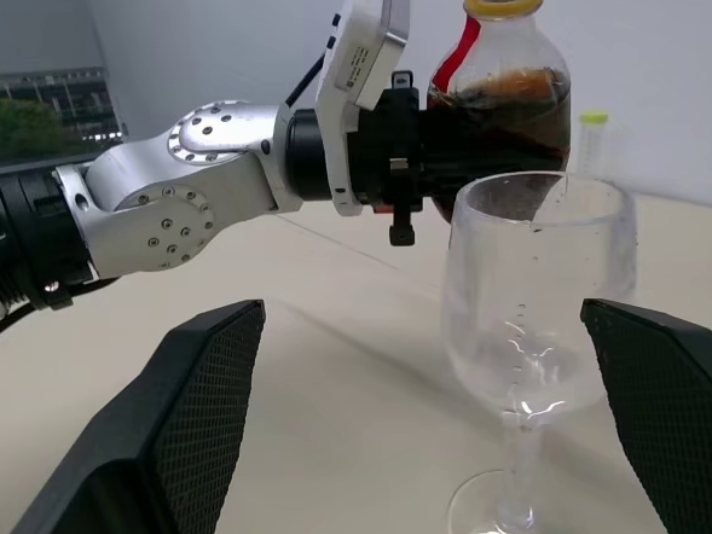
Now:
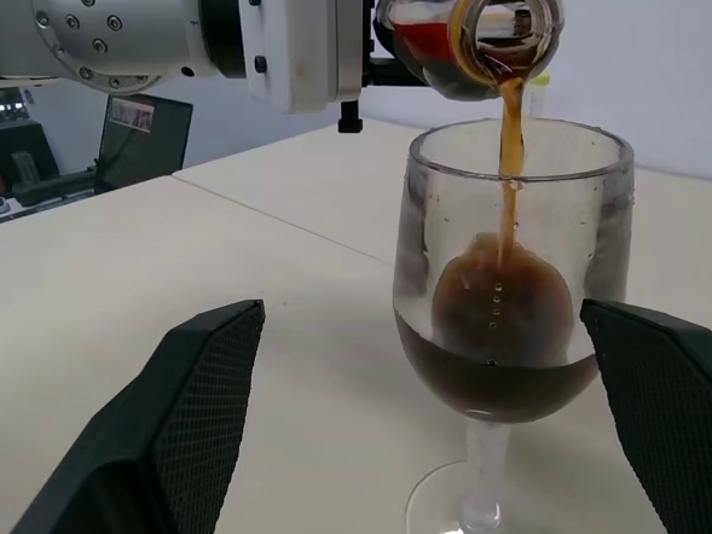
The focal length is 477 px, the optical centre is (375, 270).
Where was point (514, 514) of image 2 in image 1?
[546, 517]
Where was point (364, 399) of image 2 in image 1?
[415, 413]
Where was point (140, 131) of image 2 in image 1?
hidden
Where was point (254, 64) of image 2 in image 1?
moved
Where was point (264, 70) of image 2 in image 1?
moved
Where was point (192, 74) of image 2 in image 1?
moved
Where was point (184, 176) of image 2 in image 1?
hidden
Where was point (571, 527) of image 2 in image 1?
out of view
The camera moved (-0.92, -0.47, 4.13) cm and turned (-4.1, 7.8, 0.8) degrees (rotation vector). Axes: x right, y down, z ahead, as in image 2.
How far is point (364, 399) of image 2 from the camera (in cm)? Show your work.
Same point in image 1: (415, 413)
Lens distortion: small
Without the rotation = (415, 413) rotated by (4.1, -7.8, -0.8) degrees = (352, 376)
Parallax in y = 376 - 399 = -23 px
Pixels from centre = 376 - 270 = 106 px
Depth = (focal length · move down - pixels from centre · move ahead) / parallax = (477 · (-0.47) - 106 · 4.13) / (-23) = (-224.19 - 437.78) / (-23) = -661.97 / (-23) = 28.8 cm
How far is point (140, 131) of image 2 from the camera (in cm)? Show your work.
Same point in image 1: hidden, so can't triangulate
Estimated depth ≈ 93.9 cm
